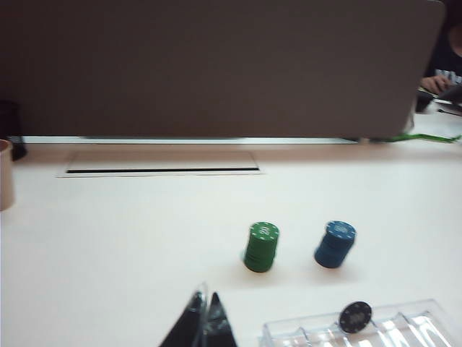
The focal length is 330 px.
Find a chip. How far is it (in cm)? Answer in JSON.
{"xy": [355, 316], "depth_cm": 34.5}
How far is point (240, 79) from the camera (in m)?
0.701
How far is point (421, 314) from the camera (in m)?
0.385
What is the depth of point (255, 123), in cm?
76.3
